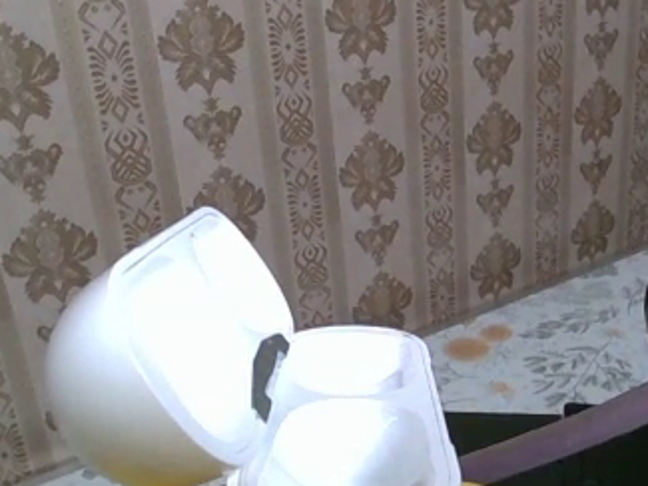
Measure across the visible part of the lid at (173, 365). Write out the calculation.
True size ~ 2.0 cm
Edges: (111, 269), (239, 467)
Apparent size = sqrt((239 - 111)**2 + (467 - 269)**2) = 236 px
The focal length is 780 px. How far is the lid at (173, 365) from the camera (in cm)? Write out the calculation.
Depth = focal length * true size / apparent size = 780 * 2.0 / 236 = 6.6 cm
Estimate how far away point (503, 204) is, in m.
0.791
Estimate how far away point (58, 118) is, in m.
0.554
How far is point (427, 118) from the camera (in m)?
0.712
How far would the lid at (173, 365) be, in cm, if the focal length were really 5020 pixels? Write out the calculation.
Depth = focal length * true size / apparent size = 5020 * 2.0 / 236 = 42.5 cm
